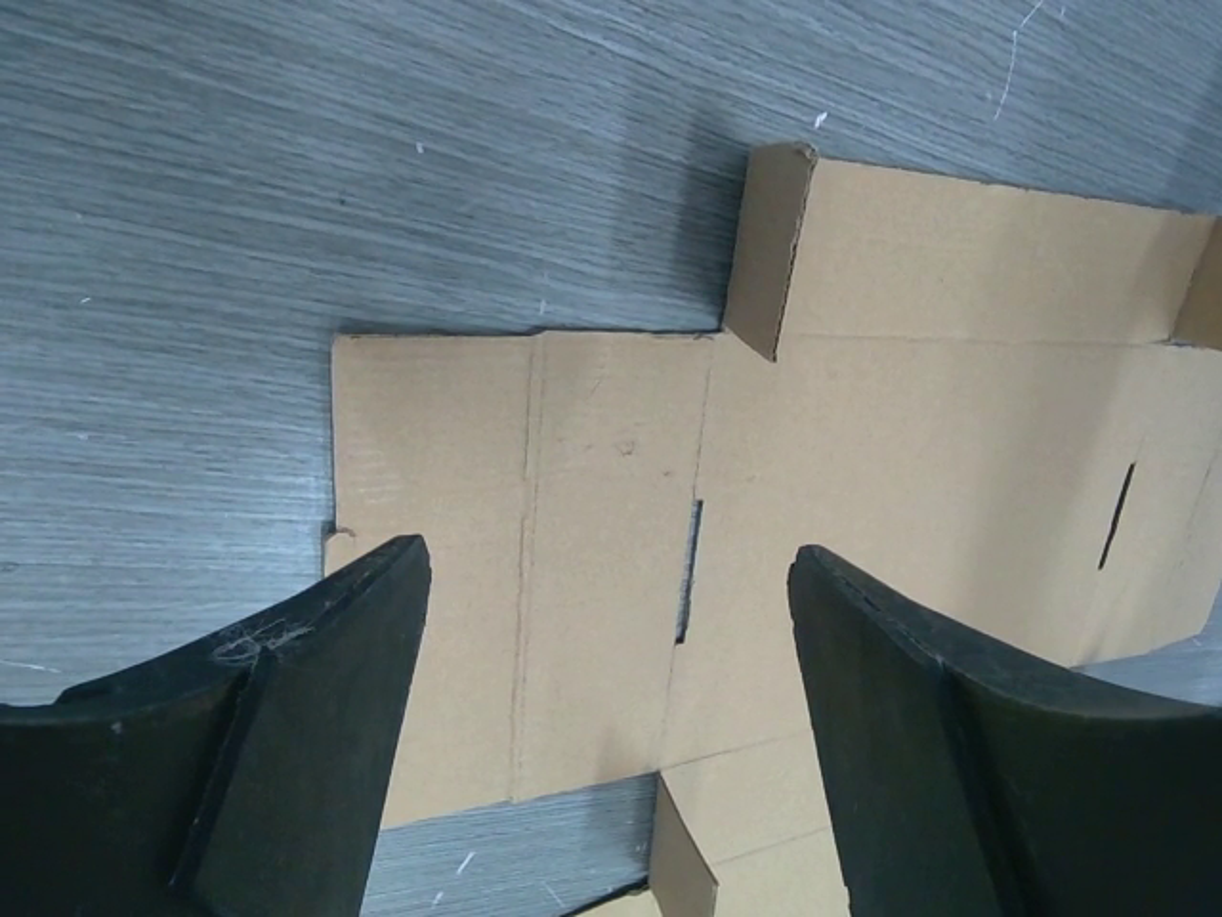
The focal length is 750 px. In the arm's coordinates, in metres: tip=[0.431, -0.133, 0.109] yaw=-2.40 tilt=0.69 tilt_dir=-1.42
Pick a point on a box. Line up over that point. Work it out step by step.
Box: pixel (961, 386)
Going straight down, the gripper lands at: (476, 427)
Error right in the image ≈ 0.203 m
Error up in the image ≈ -0.003 m
Image right, in the arm's axes = (cos(yaw), sin(yaw)) = (cos(-2.40), sin(-2.40)) = (-0.737, -0.675)
Image up, in the arm's axes = (-sin(yaw), cos(yaw)) = (0.675, -0.737)
Move = error right · image right + error up · image up = 0.203 · (-0.737, -0.675) + (-0.003) · (0.675, -0.737) = (-0.152, -0.135) m
New position = tip + move = (0.431, -0.133) + (-0.152, -0.135) = (0.279, -0.268) m
Distance to move = √((-0.152)² + (-0.135)²) = 0.203 m
Lined up before moving (within 0.02 m)? 0.203 ≥ 0.02, so no
